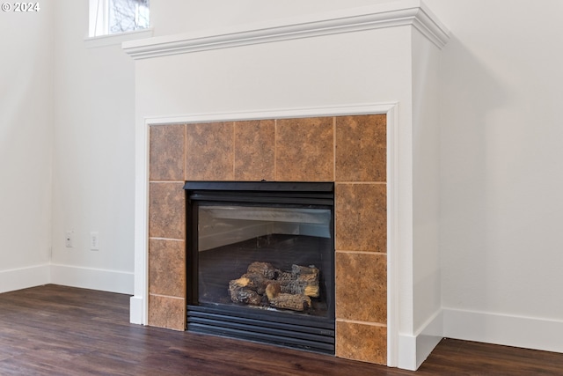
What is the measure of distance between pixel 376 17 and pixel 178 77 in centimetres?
106

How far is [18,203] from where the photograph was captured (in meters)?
3.53

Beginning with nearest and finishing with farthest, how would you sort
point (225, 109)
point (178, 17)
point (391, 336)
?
point (391, 336), point (225, 109), point (178, 17)

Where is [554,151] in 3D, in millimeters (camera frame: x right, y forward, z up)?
(1228, 2301, 166)

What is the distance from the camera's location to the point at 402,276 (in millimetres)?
2119

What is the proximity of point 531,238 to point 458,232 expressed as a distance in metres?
0.32

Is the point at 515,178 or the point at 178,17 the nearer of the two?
the point at 515,178

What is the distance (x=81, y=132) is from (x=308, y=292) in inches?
84.7

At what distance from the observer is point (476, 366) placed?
2.08 m

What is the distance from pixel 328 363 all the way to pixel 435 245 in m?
0.77

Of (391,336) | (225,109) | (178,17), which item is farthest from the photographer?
(178,17)

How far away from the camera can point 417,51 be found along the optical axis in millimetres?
2176

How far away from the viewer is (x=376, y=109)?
7.07 feet

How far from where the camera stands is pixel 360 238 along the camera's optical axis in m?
2.18

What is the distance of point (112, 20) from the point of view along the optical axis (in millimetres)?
3643

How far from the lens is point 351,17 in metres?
2.16

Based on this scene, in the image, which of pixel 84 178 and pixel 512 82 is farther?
pixel 84 178

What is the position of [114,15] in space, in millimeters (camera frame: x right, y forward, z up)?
(-1186, 3641, 1226)

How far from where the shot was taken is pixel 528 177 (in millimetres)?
2350

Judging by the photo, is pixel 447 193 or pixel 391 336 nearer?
pixel 391 336

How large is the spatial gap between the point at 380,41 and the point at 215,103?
85cm

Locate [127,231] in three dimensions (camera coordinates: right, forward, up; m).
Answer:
(-1.03, 3.41, -0.29)

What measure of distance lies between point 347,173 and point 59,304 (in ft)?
6.60
